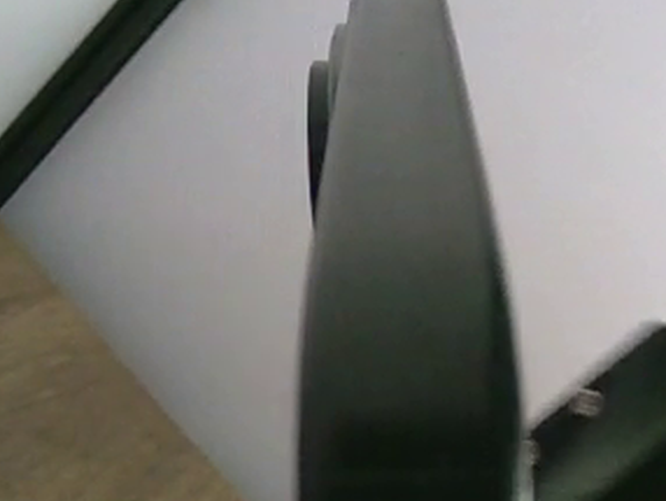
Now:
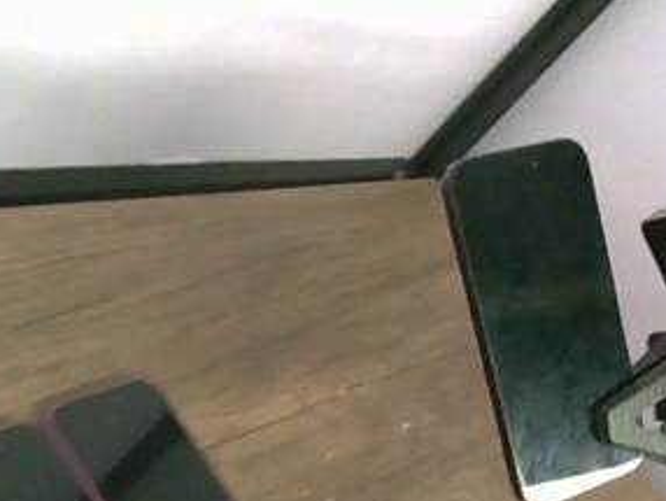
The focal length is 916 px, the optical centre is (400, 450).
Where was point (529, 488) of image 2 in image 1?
moved
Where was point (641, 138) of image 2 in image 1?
[214, 163]
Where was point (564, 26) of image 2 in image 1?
[118, 42]
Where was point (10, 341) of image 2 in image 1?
out of view
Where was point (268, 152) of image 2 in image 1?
out of view
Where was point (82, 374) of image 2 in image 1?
out of view
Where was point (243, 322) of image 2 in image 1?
out of view
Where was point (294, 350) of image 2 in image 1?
out of view
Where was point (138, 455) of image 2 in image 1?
out of view
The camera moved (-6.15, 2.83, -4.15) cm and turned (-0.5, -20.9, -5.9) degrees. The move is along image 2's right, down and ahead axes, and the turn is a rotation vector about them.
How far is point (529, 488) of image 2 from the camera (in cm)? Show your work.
In image 1: it moved, so can't triangulate
Depth ≈ 37.8 cm
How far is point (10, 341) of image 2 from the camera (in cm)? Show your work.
In image 1: out of view, so can't triangulate
Depth ≈ 45.3 cm
